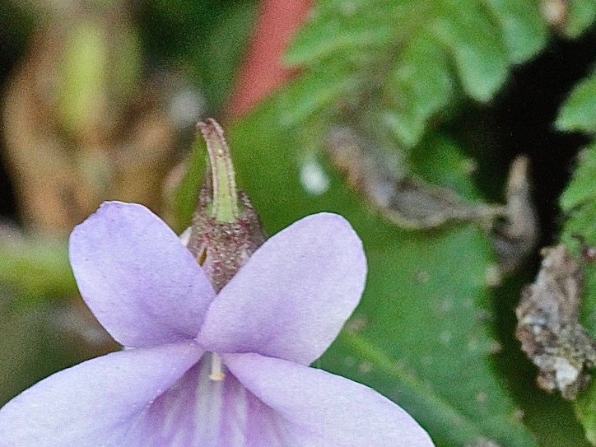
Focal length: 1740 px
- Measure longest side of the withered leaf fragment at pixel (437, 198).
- I'd guess 1.0 cm.
